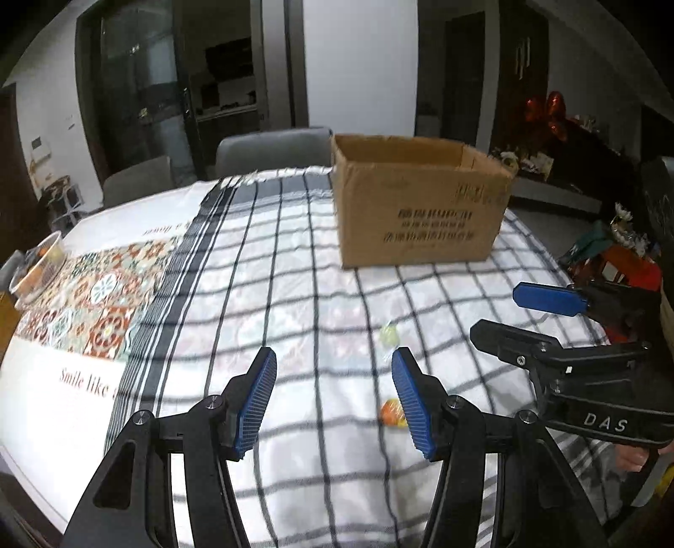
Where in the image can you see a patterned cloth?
(97,295)

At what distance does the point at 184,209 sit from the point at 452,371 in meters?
0.639

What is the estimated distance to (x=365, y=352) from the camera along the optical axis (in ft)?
0.862

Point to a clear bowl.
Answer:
(40, 270)

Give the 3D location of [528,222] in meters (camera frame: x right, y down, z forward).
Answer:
(1.848, -0.605, 1.890)

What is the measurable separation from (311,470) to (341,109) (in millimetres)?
1463

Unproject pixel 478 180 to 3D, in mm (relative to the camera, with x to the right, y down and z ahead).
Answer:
(174, -128, 258)

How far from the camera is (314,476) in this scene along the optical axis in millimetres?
174

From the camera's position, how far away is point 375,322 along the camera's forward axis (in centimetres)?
29.0

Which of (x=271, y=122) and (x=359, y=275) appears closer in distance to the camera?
(x=359, y=275)

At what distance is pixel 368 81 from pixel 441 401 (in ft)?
4.814

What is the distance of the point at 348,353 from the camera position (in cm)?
26.3

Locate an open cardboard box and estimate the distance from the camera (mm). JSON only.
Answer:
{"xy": [421, 202], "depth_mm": 281}

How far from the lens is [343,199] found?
28.0 centimetres

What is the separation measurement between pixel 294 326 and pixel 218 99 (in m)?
3.907

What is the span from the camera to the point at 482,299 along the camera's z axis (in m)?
0.308

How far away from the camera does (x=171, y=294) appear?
33.1cm

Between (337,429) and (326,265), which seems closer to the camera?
(337,429)

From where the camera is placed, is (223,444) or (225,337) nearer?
(223,444)

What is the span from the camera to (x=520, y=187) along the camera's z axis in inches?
70.42
